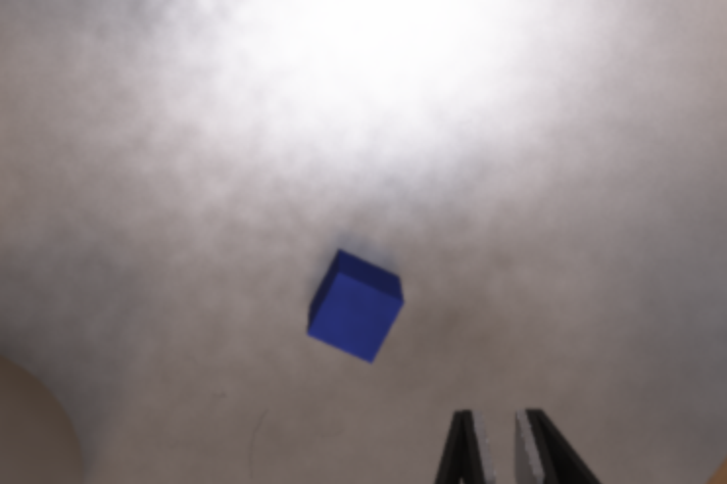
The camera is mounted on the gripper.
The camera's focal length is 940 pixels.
the spot at pixel (500, 214) left-right relation to gripper ... Right
fingers closest to the block or the spot at pixel (136, 240) ... The block
Cam-frame end effector up/down to face the spot at pixel (500, 214) ... Up
remaining end effector advance to the spot at pixel (500, 214) ... 3.1in
